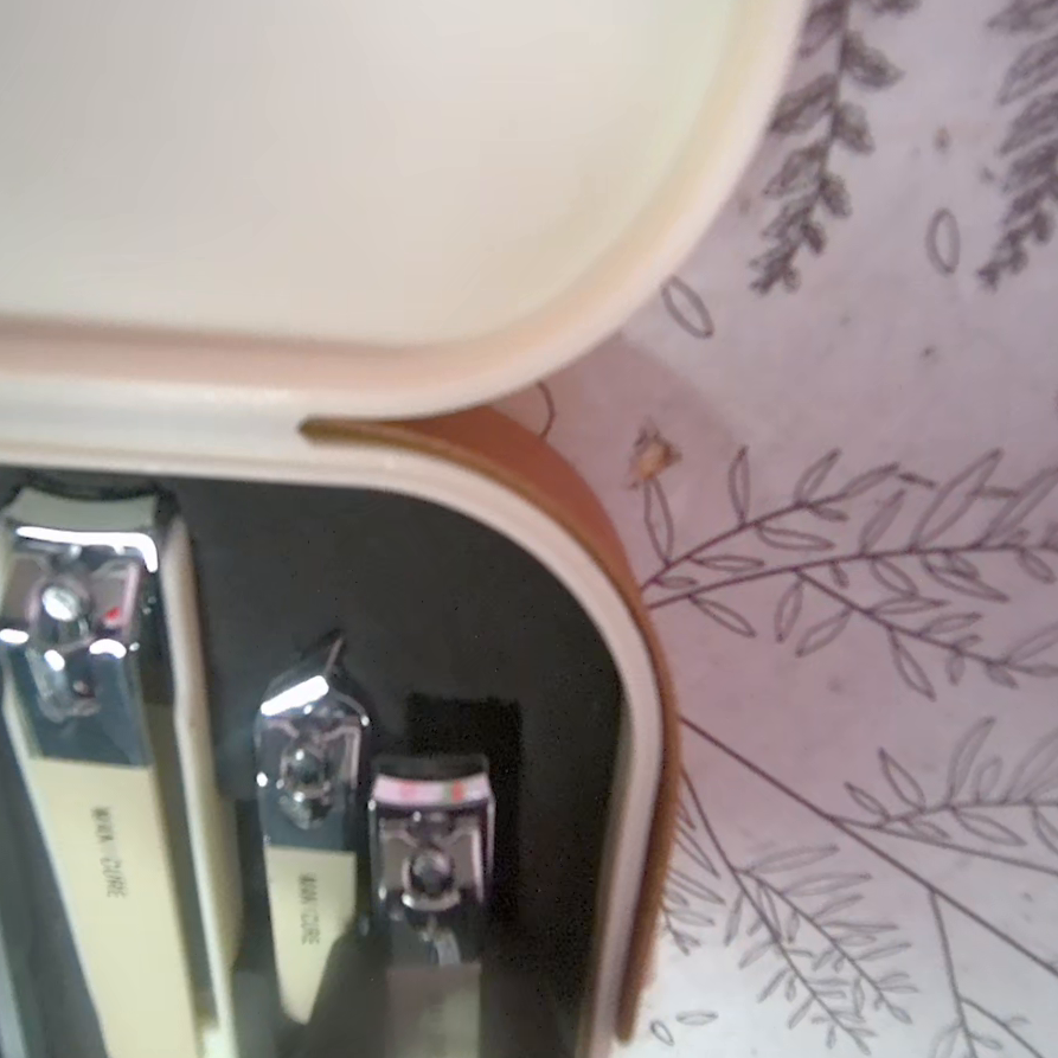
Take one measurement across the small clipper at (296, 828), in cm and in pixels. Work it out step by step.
Physical size ≈ 1.1 cm
Edge pixels: (262, 828), (358, 828)
Size in pixels = 358 - 262 = 96 px
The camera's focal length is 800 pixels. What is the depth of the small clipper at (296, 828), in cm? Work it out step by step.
Distance = focal length × physical size / size in pixels = 800 × 1.1 / 96 = 9.2 cm
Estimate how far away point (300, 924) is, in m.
0.094
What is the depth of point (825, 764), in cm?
9.4
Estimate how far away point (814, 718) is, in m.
0.092
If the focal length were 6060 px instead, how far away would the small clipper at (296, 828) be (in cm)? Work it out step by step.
Distance = focal length × physical size / size in pixels = 6060 × 1.1 / 96 = 69.4 cm
